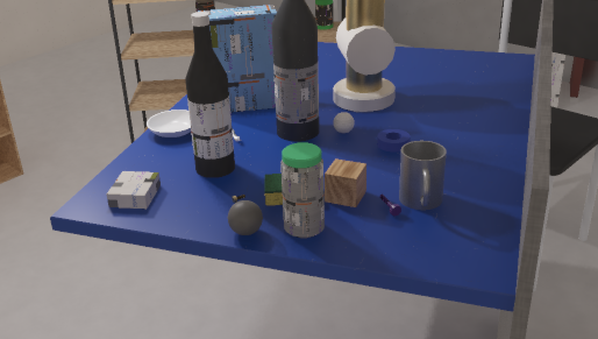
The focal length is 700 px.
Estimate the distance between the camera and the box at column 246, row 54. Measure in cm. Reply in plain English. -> Maybe 151 cm.
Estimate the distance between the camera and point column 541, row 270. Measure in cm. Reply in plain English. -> Maybe 244 cm.
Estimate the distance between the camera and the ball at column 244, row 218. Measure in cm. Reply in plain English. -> Maybe 110 cm.
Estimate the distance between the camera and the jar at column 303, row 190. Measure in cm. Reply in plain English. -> Maybe 108 cm.
